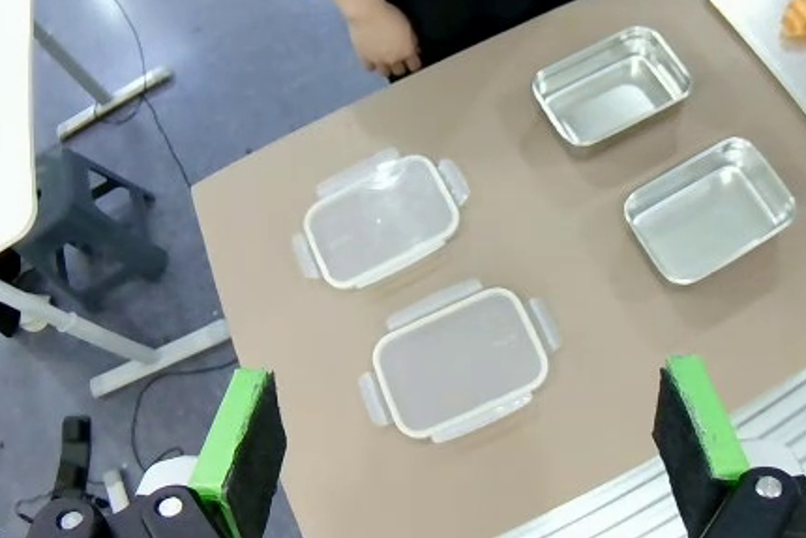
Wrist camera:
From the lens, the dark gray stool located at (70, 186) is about 161 cm away.
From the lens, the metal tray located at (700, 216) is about 80 cm away.
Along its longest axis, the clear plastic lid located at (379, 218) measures 23 cm.
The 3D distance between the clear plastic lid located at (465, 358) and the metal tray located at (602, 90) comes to 40 cm.
